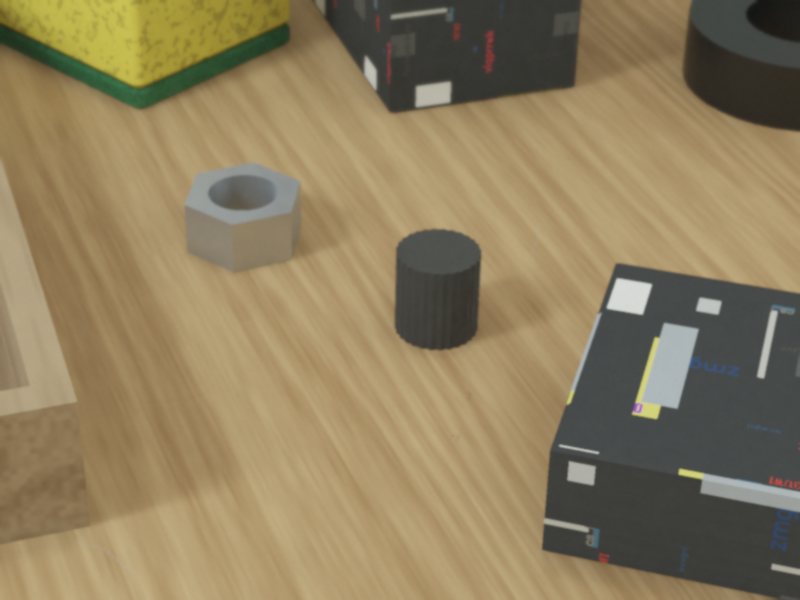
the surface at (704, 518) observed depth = 33.5 cm
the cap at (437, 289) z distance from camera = 39.7 cm
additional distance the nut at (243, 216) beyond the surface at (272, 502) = 6.4 cm
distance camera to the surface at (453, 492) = 36.5 cm
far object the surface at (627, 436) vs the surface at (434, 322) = the surface at (434, 322)
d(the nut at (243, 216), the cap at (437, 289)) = 5.6 cm
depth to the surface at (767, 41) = 49.6 cm
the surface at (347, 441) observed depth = 37.8 cm
